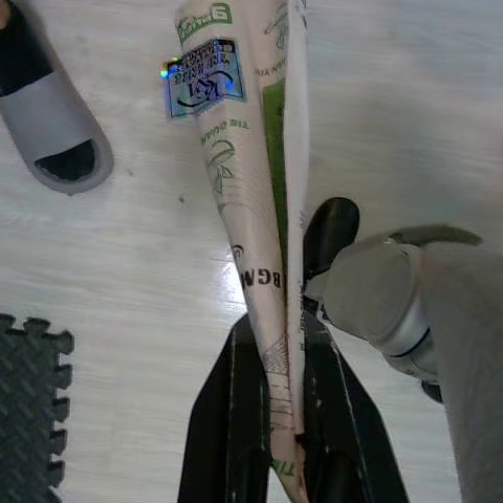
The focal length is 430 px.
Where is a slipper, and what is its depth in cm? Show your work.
Position in the image: (47, 117)
Endpoints: (5, 121), (72, 84)
Size in pixels = √((72 - 5)² + (121 - 84)²) = 77 px
True size ≈ 10.2 cm
Depth = focal length · true size / size in pixels = 430 · 10.2 / 77 = 57.0 cm
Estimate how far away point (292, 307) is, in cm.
7.8
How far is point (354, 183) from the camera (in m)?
0.62
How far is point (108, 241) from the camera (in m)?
0.62
